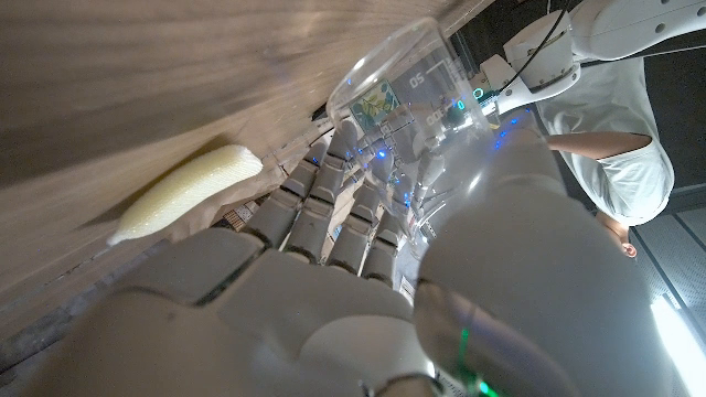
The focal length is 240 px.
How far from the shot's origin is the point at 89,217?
0.494 ft

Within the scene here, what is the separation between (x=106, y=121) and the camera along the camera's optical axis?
3.34 inches

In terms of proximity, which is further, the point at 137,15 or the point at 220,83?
the point at 220,83

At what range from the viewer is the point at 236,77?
0.381 feet

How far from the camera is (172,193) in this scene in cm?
16.8

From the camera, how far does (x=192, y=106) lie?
0.114 metres

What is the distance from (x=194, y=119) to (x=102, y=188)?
59 mm

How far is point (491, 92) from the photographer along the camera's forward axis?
32.7 cm

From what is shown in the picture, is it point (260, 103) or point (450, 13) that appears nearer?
point (260, 103)

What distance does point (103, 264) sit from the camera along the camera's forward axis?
31.4 centimetres

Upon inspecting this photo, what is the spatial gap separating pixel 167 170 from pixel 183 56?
0.366ft

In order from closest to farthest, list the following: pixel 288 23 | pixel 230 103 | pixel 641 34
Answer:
pixel 288 23
pixel 230 103
pixel 641 34

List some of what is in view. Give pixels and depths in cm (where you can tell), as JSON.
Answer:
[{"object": "pale slab", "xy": [181, 193], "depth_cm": 17.1}, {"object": "person", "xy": [601, 165]}, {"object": "beaker", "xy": [403, 94]}]

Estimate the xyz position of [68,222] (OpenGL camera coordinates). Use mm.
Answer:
(-161, -8, -137)

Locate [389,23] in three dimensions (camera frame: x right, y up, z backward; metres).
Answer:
(0.026, 0.138, -0.200)

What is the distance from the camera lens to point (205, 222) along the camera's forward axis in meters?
0.553

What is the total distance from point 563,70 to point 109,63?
421 mm

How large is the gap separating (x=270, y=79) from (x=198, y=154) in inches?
3.24
